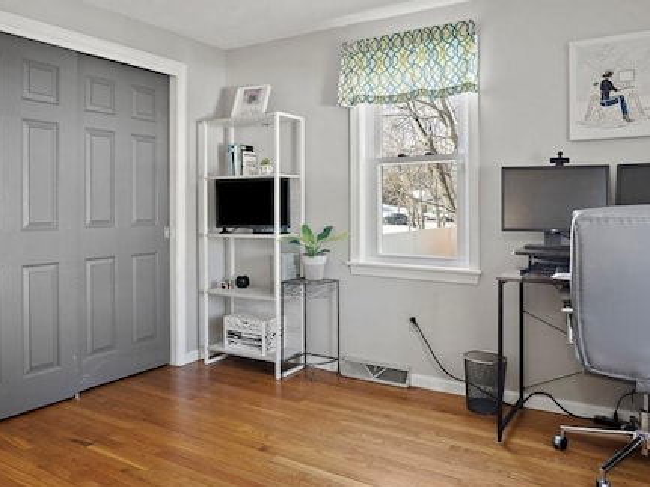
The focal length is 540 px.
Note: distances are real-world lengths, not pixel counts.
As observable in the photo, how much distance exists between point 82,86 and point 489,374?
3.01 meters

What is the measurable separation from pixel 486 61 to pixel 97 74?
96.5 inches

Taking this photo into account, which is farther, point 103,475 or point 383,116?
point 383,116

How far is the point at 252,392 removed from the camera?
11.3ft

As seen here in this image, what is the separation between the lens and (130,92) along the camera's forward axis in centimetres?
360

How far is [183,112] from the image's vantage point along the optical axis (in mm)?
3893

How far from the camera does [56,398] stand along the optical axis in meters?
3.27

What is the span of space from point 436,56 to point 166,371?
9.29 ft

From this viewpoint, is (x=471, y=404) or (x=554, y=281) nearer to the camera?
(x=554, y=281)

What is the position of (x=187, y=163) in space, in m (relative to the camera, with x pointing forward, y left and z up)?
(3.97, 1.02, 0.60)

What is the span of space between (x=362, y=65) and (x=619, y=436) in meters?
2.60

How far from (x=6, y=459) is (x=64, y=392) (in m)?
0.75

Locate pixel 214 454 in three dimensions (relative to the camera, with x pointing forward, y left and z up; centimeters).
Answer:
(261, 52, -100)

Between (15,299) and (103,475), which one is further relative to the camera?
(15,299)

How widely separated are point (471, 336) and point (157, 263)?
2216 millimetres

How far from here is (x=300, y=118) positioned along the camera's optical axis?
3.87m

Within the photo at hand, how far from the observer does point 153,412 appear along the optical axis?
10.3 ft

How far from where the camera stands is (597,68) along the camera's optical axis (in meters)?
2.87

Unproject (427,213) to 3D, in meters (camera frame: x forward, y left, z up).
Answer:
(3.56, -0.68, 0.20)

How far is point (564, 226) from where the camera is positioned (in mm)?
2818

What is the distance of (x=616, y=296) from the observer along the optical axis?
2167mm

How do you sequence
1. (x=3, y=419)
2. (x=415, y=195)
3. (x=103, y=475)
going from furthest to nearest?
1. (x=415, y=195)
2. (x=3, y=419)
3. (x=103, y=475)

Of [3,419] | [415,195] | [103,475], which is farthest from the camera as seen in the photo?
[415,195]
